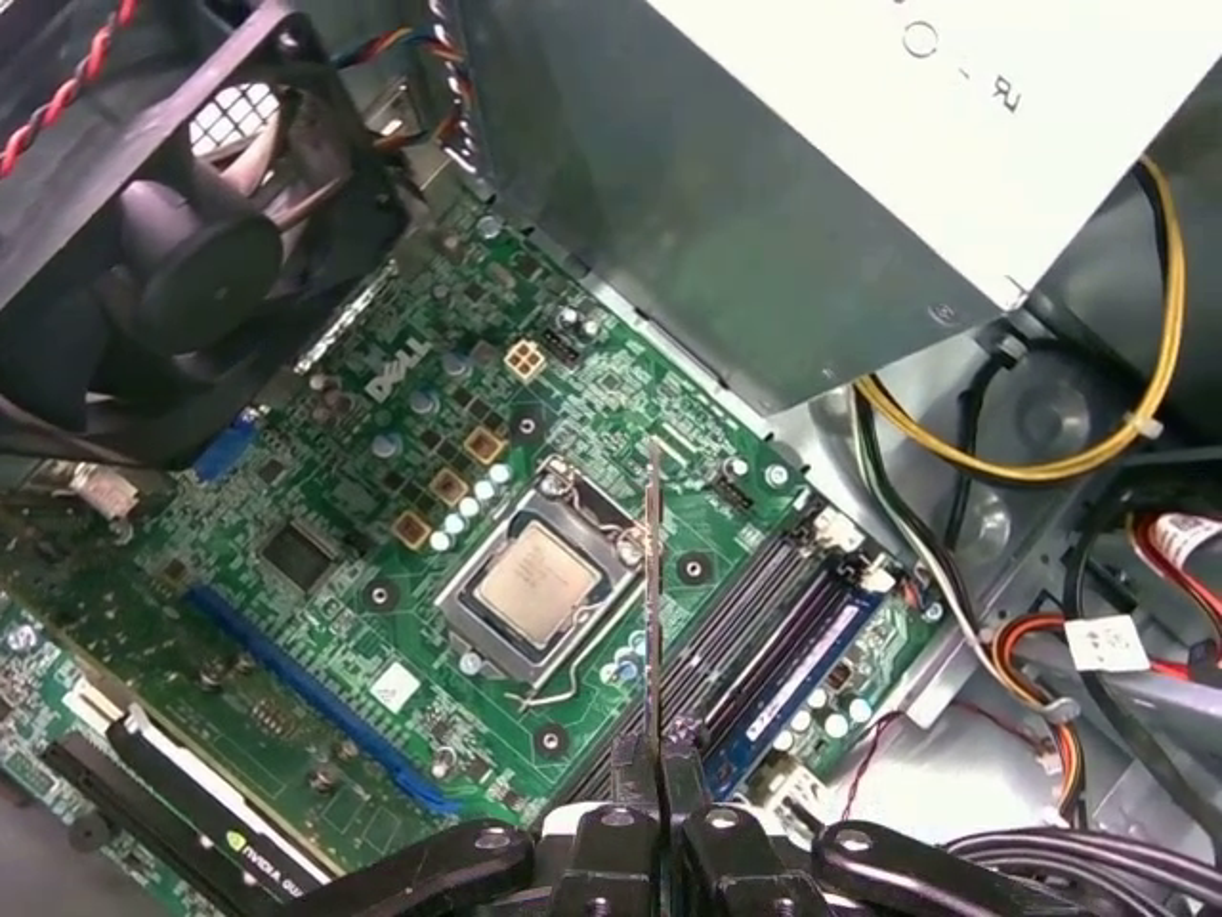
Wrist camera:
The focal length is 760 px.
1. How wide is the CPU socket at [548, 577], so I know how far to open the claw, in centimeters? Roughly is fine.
5 centimeters
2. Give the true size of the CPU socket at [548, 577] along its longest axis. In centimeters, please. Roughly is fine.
7 centimeters
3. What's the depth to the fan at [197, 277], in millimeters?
151 millimeters
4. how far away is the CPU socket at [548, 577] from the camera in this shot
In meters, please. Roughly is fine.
0.25 meters
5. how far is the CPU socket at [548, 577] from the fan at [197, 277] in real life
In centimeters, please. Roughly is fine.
14 centimeters
